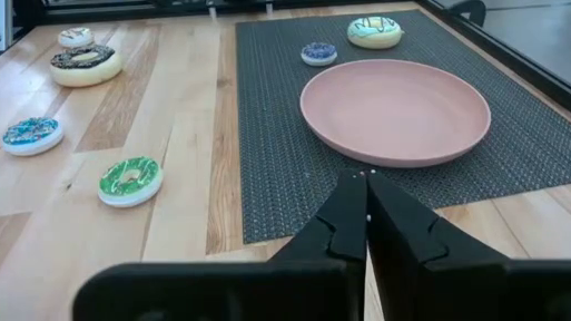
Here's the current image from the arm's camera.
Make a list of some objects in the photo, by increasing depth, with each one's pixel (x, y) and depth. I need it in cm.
white donut: [133, 182]; 29.5 cm
green donut: [128, 177]; 29.8 cm
white donut: [31, 136]; 34.6 cm
blue sprinkled donut: [29, 130]; 35.1 cm
pink plate: [386, 113]; 40.0 cm
white donut: [91, 65]; 45.4 cm
chocolate frosted donut: [91, 56]; 47.0 cm
white donut: [78, 37]; 47.8 cm
blue sprinkled donut: [314, 54]; 50.8 cm
purple donut: [314, 50]; 51.4 cm
white donut: [374, 32]; 54.9 cm

